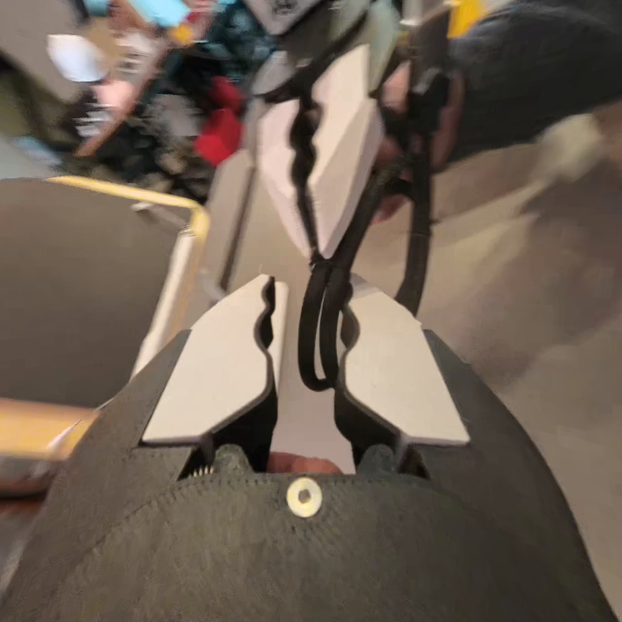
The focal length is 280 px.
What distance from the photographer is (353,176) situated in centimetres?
10.5

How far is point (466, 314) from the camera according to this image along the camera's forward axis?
31.2cm

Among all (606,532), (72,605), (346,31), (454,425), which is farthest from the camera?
(606,532)

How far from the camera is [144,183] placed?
9.089 ft

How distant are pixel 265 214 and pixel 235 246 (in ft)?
0.324

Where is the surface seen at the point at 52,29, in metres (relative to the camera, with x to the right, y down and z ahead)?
(-4.421, -4.804, 4.558)

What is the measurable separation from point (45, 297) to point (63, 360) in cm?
8.4

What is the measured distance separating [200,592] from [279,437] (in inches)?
14.34

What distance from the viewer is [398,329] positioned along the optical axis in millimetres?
93

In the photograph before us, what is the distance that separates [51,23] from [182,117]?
4203 mm

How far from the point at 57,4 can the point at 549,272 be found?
25.256ft

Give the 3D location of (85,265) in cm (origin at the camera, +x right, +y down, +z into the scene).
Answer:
(-27.5, -5.7, 33.7)

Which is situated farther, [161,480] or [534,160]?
[534,160]

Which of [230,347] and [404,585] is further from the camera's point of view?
[230,347]

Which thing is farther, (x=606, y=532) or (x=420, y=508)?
(x=606, y=532)

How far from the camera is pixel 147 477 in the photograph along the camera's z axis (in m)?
0.056

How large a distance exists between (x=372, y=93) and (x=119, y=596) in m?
0.150

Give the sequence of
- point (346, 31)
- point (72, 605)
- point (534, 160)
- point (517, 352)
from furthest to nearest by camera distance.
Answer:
point (534, 160) → point (517, 352) → point (346, 31) → point (72, 605)

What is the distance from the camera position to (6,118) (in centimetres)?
472.4

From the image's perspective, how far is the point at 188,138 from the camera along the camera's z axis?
3.612 m

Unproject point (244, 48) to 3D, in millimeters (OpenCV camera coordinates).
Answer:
(-845, -3288, 3394)

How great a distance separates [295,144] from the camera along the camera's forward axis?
0.431 ft

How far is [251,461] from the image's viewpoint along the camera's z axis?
24.4 cm
